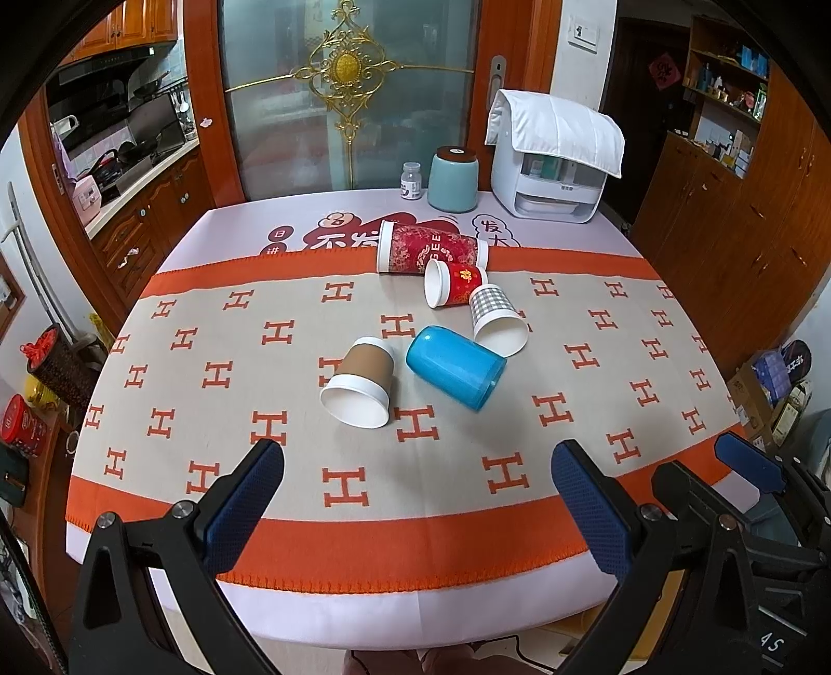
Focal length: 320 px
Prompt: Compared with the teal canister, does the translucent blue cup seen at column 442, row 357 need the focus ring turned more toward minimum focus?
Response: Yes

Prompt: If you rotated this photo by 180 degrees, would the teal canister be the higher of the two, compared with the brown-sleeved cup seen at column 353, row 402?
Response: No

